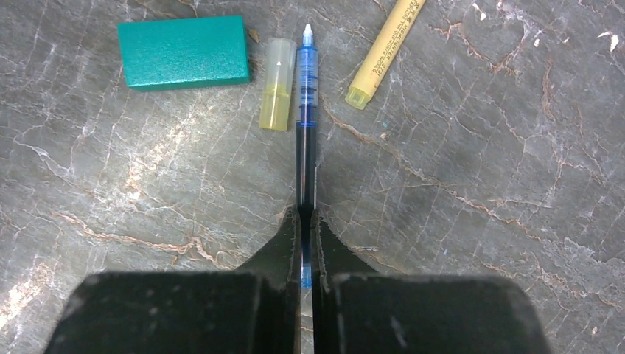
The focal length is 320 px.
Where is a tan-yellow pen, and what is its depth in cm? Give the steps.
Location: (363, 88)
Endpoints: (372, 44), (394, 56)
Size in pixels = √((394 − 372)² + (56 − 44)²) = 25 px
Physical size ≈ 1.1 cm
Distance from the camera = focal length × physical size ÷ size in pixels = 320 × 1.1 ÷ 25 = 14.1 cm
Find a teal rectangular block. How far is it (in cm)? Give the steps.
Location: (185, 53)
Endpoints: (121, 58), (246, 48)
Size in pixels = √((246 − 121)² + (58 − 48)²) = 125 px
Physical size ≈ 5.0 cm
Distance from the camera = focal length × physical size ÷ size in pixels = 320 × 5.0 ÷ 125 = 12.8 cm
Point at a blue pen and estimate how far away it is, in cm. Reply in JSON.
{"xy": [306, 51], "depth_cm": 14.0}
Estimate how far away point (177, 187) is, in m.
0.147
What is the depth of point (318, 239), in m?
0.102
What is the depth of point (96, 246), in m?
0.147
